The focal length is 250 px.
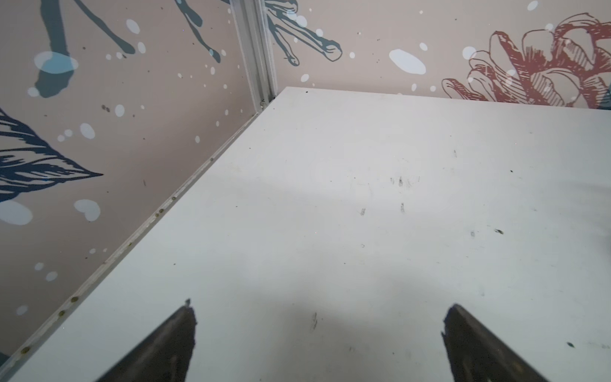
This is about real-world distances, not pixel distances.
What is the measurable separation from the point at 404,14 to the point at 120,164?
437 mm

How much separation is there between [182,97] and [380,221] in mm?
313

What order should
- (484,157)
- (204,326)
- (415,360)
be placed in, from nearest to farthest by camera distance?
(415,360) < (204,326) < (484,157)

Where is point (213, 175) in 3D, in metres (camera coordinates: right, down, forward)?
(-0.114, -0.019, 0.318)

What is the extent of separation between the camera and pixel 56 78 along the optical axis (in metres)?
0.234

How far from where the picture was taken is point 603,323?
16.5 cm

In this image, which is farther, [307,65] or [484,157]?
[307,65]

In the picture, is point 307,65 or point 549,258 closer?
point 549,258

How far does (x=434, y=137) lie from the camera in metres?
0.329

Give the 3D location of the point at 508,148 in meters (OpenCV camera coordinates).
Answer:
(0.254, -0.050, 0.297)

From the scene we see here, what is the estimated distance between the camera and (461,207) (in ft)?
0.798

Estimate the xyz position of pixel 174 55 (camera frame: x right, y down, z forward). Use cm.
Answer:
(-17.5, -17.0, 33.4)

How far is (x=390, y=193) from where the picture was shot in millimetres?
267

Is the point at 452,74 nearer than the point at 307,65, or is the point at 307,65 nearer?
the point at 452,74

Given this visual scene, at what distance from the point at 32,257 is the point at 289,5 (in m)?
0.452

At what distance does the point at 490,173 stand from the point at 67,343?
0.406 m

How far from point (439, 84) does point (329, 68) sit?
19.3 centimetres

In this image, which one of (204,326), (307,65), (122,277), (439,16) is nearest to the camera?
(204,326)

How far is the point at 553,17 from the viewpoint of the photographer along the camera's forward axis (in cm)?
30.8

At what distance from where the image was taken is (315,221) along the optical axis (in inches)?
9.95

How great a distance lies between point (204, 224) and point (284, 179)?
9.6cm

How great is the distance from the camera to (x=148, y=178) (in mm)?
336

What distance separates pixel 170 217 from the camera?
0.911ft
